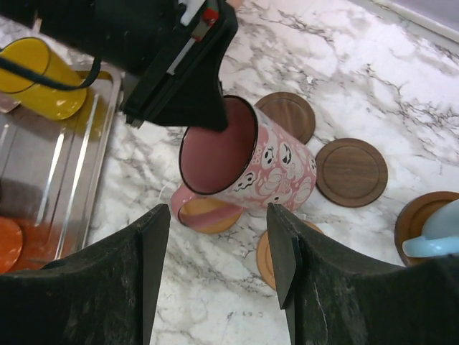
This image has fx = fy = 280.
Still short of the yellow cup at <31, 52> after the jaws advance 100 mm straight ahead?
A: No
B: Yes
B
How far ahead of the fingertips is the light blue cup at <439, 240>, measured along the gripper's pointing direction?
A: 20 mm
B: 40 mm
A
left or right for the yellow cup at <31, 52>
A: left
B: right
A
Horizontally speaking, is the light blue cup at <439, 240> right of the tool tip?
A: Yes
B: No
A
